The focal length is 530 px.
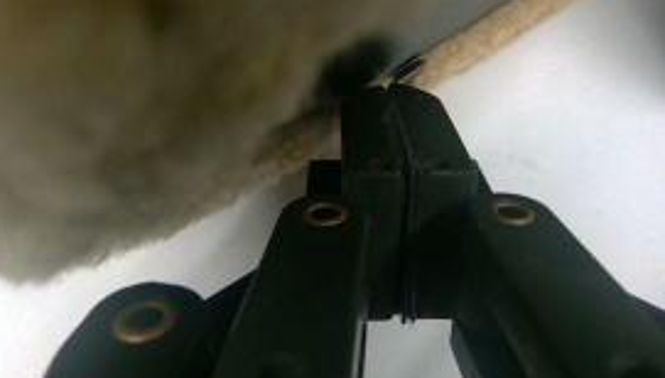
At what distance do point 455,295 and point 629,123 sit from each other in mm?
71

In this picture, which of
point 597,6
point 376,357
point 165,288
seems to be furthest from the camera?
point 597,6

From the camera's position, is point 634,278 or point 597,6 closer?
point 634,278

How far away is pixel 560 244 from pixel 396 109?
4.2 cm

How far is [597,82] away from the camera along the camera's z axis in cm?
12.8

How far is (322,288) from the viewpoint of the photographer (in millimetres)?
64

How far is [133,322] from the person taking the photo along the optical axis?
0.206 feet

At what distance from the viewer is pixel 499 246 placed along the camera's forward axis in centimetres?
6.9

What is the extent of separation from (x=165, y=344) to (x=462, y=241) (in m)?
0.045

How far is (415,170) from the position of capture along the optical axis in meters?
0.081

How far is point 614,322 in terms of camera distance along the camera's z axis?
0.187ft

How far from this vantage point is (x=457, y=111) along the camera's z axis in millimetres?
126

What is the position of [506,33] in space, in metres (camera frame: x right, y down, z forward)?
(0.044, -0.039, 0.130)

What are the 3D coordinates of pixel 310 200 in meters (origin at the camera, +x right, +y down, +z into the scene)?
(-0.003, 0.002, 0.080)

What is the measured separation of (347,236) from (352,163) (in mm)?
15

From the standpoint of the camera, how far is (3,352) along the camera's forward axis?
0.354ft

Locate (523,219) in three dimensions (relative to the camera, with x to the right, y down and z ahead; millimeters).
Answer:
(27, 4, 76)

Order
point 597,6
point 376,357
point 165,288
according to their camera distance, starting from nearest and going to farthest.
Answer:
point 165,288 → point 376,357 → point 597,6

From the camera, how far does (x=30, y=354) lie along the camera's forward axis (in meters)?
0.108

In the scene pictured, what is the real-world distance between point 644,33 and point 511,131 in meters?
0.048

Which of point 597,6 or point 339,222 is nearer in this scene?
point 339,222

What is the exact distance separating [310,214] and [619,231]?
0.078 metres
